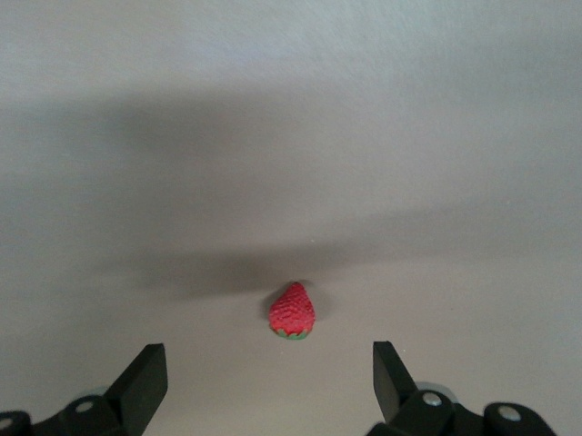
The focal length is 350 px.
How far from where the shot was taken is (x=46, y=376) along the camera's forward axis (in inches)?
10.47

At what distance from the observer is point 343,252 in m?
0.244

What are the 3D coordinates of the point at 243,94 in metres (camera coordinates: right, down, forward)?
(-0.028, -0.071, 0.197)

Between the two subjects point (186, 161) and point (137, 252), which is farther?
point (137, 252)

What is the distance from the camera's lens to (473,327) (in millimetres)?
281

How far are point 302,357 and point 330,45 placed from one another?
22.4 cm

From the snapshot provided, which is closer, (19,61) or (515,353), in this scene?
(19,61)

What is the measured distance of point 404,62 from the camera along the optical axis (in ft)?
0.646

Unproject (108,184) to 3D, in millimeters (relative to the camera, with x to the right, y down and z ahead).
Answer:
(-112, -21, 212)

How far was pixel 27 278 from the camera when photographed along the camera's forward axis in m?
0.233

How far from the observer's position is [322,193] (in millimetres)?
225

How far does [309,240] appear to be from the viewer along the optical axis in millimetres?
238

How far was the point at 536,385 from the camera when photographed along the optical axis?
314 millimetres

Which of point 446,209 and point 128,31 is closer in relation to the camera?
point 128,31

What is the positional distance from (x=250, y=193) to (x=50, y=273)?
145 mm

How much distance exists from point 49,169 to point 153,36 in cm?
9.9

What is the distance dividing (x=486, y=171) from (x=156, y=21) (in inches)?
8.40

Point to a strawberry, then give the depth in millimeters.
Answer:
(291, 312), 238 millimeters
